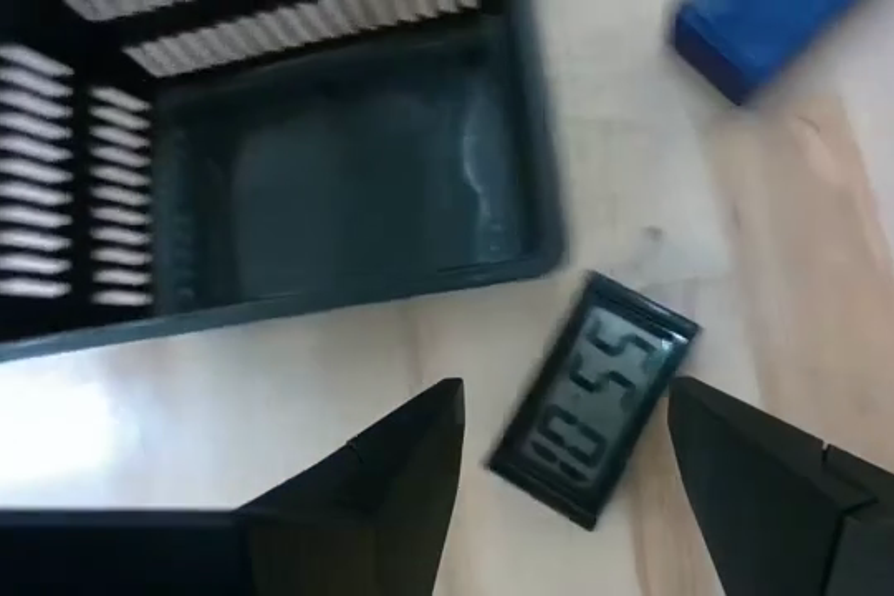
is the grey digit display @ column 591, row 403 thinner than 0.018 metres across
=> No
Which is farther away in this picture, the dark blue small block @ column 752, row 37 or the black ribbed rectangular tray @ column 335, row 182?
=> It's the black ribbed rectangular tray.
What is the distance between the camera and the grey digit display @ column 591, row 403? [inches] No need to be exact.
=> Roughly 6 inches from the viewpoint.
